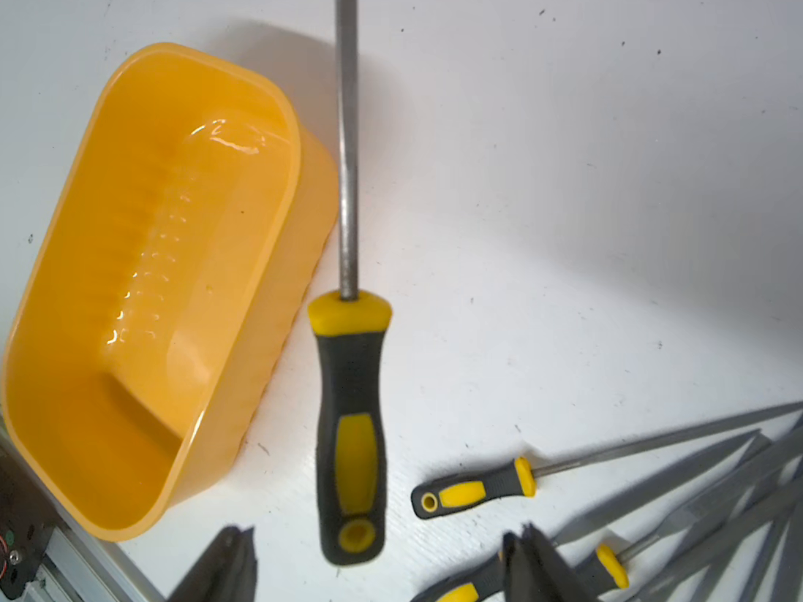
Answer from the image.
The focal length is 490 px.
The black-and-yellow handle at (450,494) sits on which side of the fingers, left or right? Right.
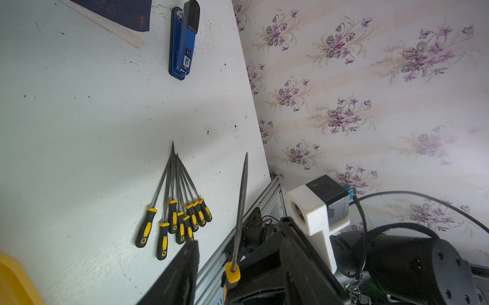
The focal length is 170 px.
The blue stapler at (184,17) sits on which side of the fingers, left or right? Left.
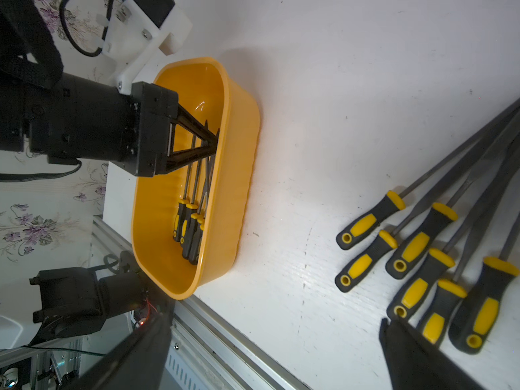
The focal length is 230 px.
The black-and-yellow handle at (476,315) sits on which side of the fingers, left or right? Right.
